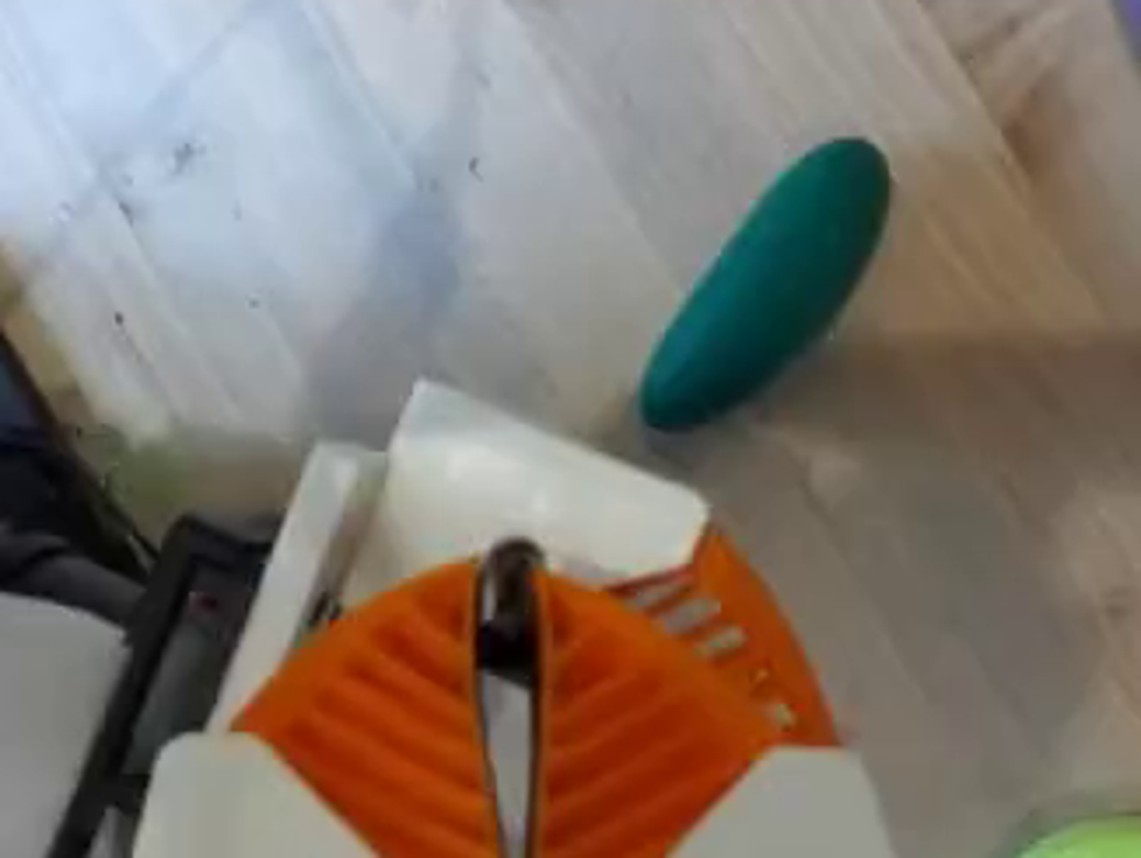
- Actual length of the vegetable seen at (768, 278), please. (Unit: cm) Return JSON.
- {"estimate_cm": 8.8}
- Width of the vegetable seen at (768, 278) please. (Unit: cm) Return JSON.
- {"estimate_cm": 3.5}
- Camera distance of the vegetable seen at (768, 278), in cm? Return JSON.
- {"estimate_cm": 32.8}
